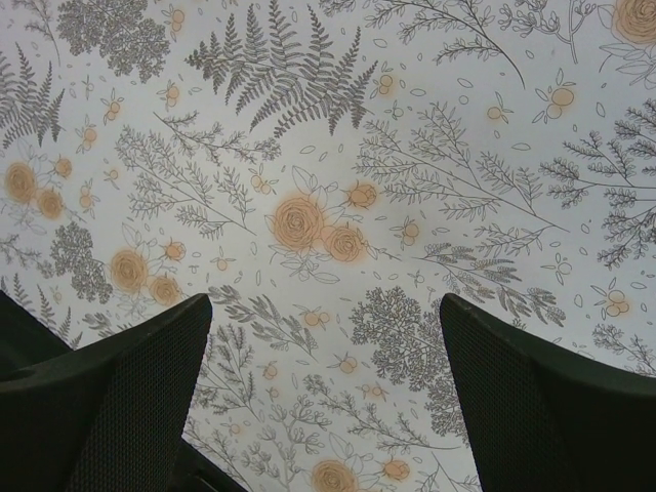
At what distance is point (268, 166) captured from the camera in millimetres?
320

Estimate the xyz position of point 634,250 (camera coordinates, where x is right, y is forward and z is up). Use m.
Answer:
(0.200, 0.260, 0.000)

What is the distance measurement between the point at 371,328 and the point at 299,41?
226 mm

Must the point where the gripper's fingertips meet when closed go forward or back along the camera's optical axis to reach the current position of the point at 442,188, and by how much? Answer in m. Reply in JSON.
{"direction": "forward", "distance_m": 0.138}

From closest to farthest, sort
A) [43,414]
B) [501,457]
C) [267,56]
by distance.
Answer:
[43,414]
[501,457]
[267,56]

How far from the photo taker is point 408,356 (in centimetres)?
30.9

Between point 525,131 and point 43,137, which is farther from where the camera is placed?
point 43,137

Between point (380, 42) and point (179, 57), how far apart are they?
0.166 meters

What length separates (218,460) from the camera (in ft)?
1.208

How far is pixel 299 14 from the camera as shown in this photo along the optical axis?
0.300 meters

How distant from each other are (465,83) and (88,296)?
0.379 m

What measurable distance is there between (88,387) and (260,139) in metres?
0.271

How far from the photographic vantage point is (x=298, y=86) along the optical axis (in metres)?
0.306

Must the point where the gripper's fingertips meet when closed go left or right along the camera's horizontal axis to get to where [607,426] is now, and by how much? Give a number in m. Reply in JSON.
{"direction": "right", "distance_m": 0.043}

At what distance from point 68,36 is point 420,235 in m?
0.355

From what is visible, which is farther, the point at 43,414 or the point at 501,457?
the point at 501,457

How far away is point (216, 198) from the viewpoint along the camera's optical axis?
336 mm

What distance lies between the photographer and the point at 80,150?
1.204 ft

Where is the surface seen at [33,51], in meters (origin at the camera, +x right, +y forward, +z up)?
(-0.272, 0.368, 0.184)

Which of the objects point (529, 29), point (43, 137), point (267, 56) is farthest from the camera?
point (43, 137)

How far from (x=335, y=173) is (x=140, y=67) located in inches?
7.68

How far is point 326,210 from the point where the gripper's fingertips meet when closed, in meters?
0.171

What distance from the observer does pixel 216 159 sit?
0.332m

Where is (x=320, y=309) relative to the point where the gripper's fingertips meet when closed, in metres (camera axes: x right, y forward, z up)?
(-0.005, 0.174, -0.028)

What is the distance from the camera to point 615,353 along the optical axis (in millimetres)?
270

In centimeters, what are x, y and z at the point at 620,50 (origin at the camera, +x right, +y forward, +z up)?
(18.3, 24.9, 12.5)

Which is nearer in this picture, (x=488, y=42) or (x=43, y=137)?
(x=488, y=42)
